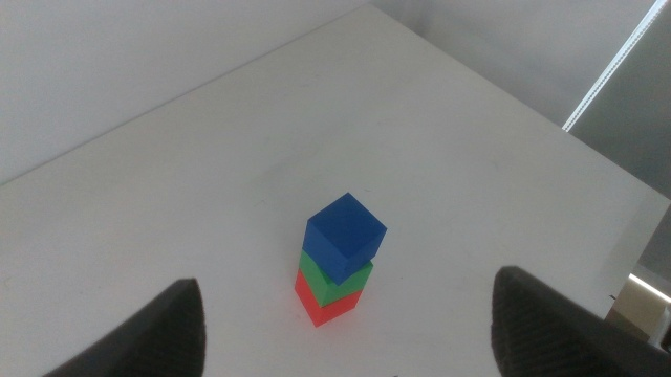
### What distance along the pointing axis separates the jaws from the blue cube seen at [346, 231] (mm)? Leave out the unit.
259

